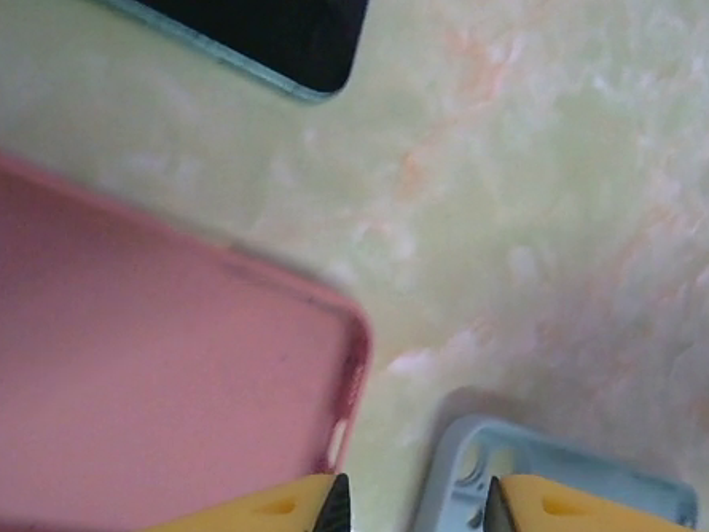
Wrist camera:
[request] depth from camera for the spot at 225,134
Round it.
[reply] 0.16 m
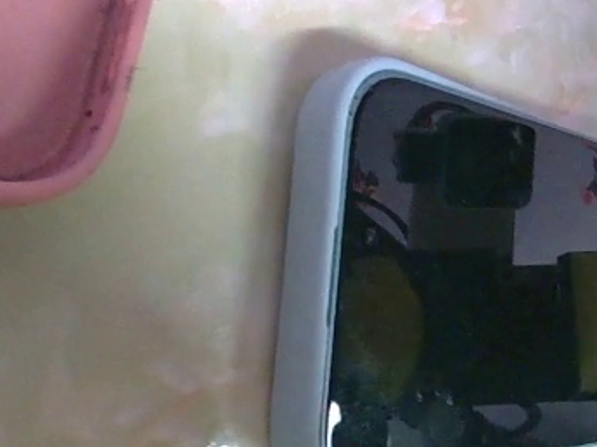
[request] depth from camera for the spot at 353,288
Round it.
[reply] 0.11 m
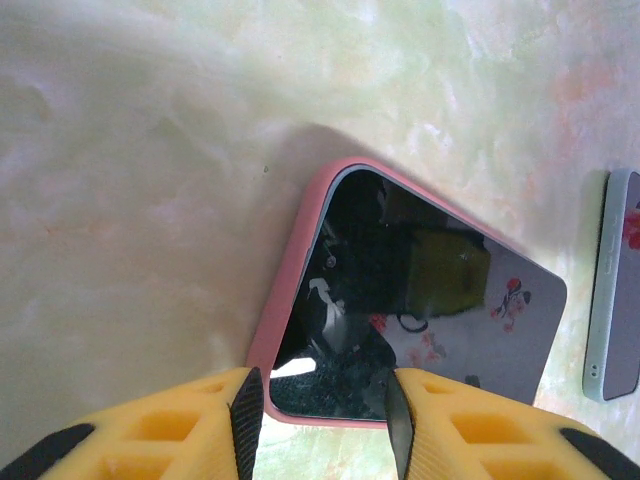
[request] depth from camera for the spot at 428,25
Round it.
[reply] 0.14 m
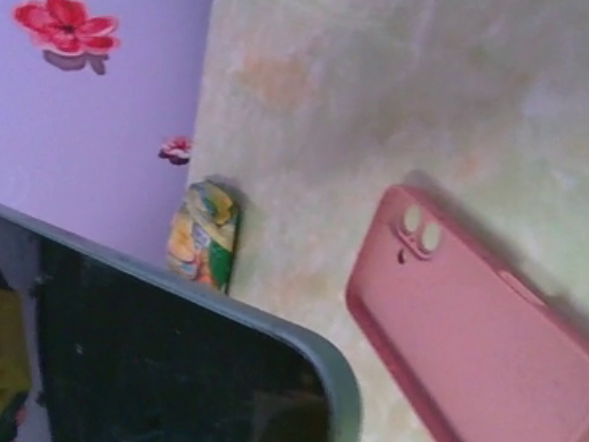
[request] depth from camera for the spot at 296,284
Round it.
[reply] 0.40 m
